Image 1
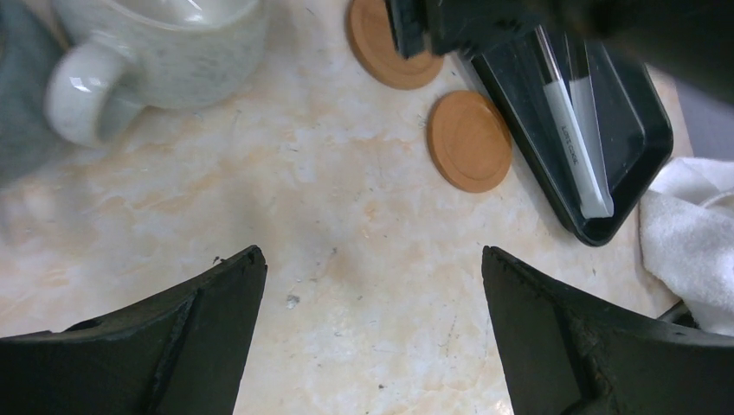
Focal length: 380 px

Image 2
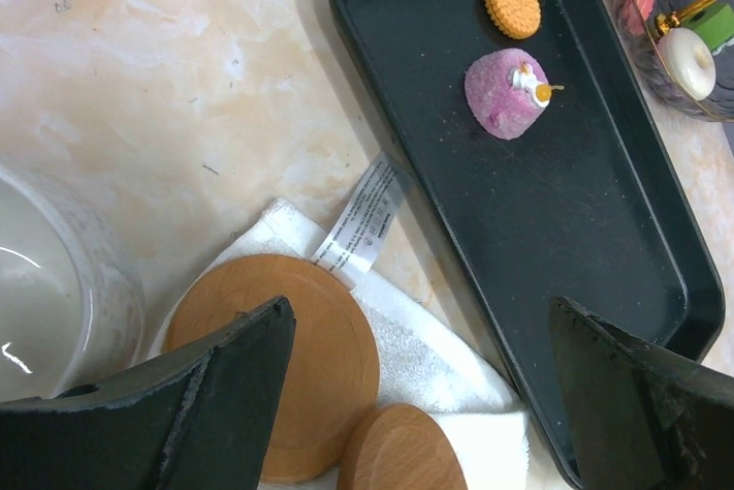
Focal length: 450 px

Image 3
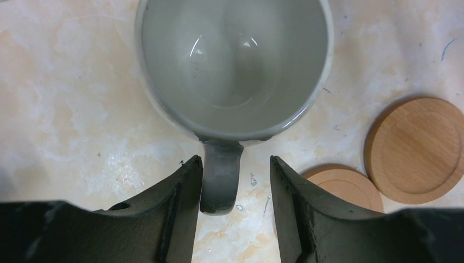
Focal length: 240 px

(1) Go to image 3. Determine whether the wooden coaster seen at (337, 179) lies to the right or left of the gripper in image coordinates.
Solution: right
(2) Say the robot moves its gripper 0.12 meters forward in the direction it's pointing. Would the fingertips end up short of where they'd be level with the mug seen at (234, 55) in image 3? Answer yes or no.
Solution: no
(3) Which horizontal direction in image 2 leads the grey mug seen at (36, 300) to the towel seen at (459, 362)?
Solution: right
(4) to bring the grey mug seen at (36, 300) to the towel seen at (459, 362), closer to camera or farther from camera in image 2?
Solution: farther
